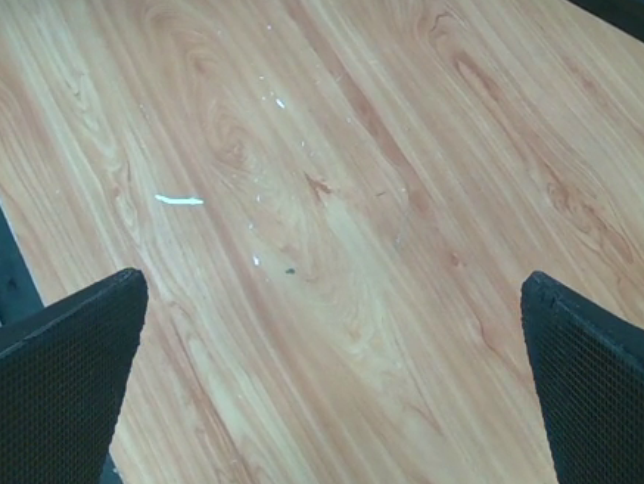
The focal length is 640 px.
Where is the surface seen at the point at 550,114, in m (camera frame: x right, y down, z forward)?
(0.183, -0.102, 0.490)

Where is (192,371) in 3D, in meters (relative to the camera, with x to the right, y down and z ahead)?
(-0.084, 0.084, 0.426)

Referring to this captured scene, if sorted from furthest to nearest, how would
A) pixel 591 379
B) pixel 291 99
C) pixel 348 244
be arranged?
pixel 291 99 > pixel 348 244 > pixel 591 379

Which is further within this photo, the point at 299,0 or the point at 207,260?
the point at 299,0

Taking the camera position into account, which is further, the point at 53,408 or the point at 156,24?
the point at 156,24

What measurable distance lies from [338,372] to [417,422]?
61mm

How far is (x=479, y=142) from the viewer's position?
0.481 meters

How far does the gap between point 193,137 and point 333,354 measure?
19.0 centimetres

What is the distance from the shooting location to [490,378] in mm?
429

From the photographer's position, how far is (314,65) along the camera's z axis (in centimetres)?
49.6

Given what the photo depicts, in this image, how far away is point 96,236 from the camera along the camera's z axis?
0.451 m

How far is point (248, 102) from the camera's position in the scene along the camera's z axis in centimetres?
48.5

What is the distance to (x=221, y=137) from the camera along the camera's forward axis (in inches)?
18.70

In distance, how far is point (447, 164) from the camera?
47.4 cm

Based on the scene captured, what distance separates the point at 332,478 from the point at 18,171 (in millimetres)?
305

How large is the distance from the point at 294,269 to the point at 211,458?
0.132 meters

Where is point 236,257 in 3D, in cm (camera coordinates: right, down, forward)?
(-5.9, 1.0, 44.9)

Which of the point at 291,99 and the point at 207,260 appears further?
the point at 291,99

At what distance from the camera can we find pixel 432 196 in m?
0.466

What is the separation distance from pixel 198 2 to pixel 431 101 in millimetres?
205

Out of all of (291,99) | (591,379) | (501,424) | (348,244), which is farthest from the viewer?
(291,99)

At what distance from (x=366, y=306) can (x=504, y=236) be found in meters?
0.115

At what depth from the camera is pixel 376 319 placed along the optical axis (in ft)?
1.439
